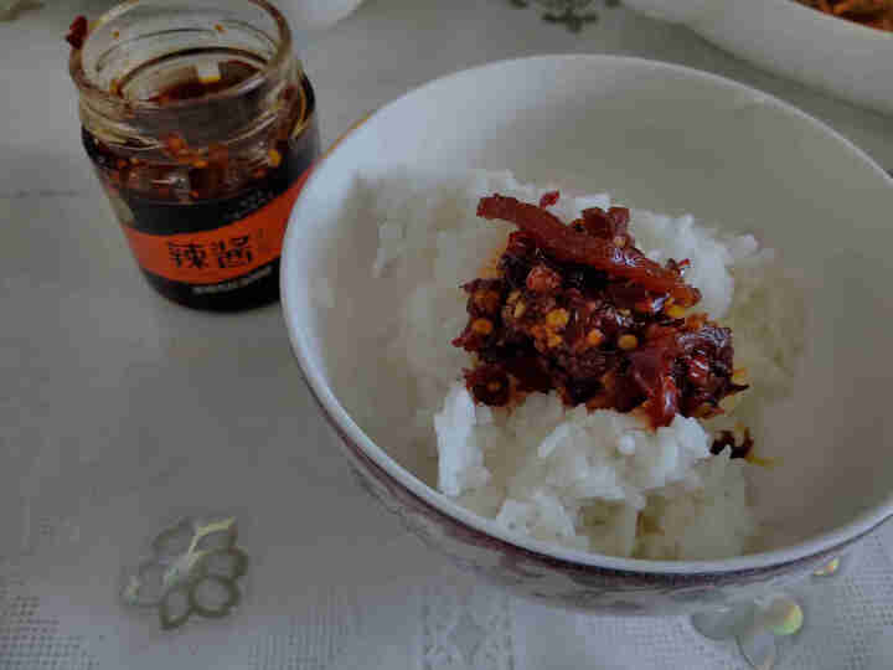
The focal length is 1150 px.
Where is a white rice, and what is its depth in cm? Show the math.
Location: (547, 436)
Endpoints: (368, 190), (755, 525)
Span in pixels = sqrt((755 - 368)^2 + (525 - 190)^2) = 512 px
Actual span: about 10.5 cm
Depth = focal length * actual span / span in pixels = 1150 * 10.5 / 512 = 23.6 cm
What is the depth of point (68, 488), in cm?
26.3
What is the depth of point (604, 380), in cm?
22.9
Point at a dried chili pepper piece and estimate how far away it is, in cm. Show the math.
Location: (587, 247)
Endpoints: (480, 200), (698, 297)
Span in pixels = sqrt((698 - 480)^2 + (297 - 200)^2) = 239 px
Actual span: about 4.9 cm
Depth = focal length * actual span / span in pixels = 1150 * 4.9 / 239 = 23.6 cm
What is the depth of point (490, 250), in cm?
25.4
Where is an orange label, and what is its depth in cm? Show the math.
Location: (217, 246)
Endpoints: (143, 268), (287, 223)
Span in pixels = sqrt((287 - 143)^2 + (268 - 223)^2) = 151 px
Actual span: about 3.6 cm
Depth = focal length * actual span / span in pixels = 1150 * 3.6 / 151 = 27.4 cm
